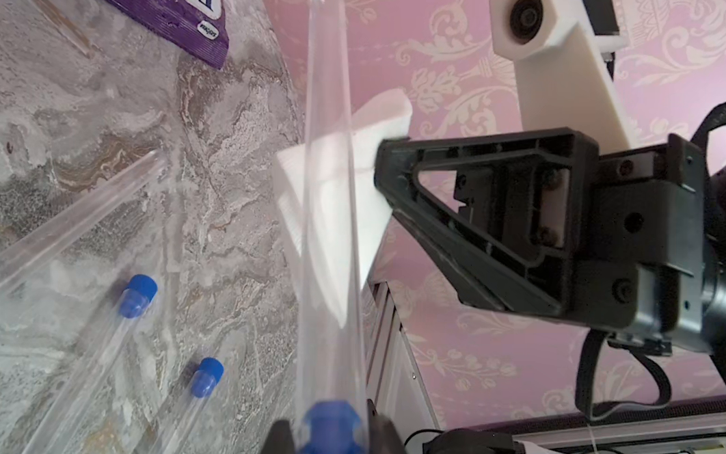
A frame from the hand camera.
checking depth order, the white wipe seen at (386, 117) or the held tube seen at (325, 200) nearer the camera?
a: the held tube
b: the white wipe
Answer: a
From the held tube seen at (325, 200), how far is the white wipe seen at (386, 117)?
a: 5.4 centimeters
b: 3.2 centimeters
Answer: a
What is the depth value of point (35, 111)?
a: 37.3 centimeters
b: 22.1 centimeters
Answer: b
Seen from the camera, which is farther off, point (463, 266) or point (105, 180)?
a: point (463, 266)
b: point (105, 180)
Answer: b
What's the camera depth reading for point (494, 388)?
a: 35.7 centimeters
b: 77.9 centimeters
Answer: b
